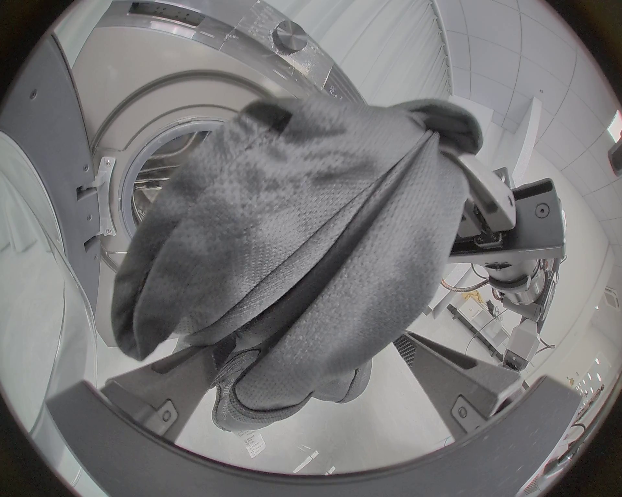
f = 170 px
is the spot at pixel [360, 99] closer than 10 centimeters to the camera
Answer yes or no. No.
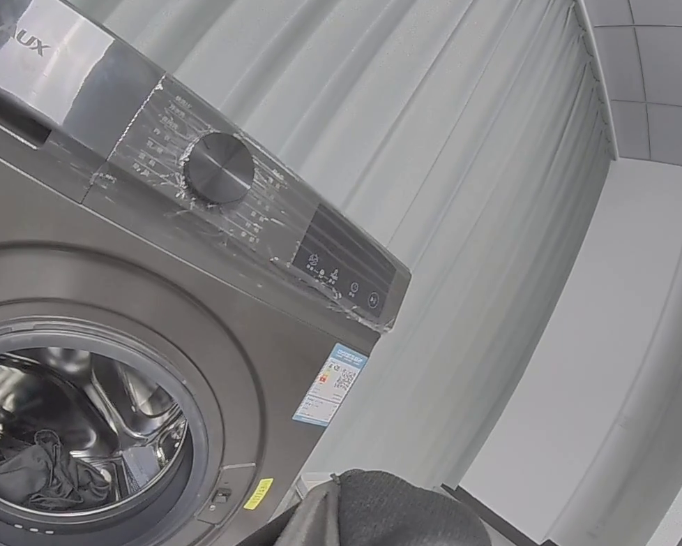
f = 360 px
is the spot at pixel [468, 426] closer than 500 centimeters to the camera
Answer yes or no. Yes.
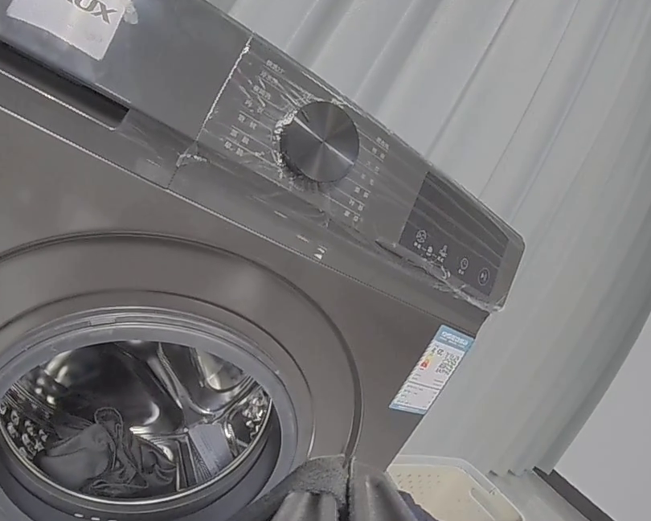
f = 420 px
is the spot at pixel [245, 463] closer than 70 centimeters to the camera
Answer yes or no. Yes.
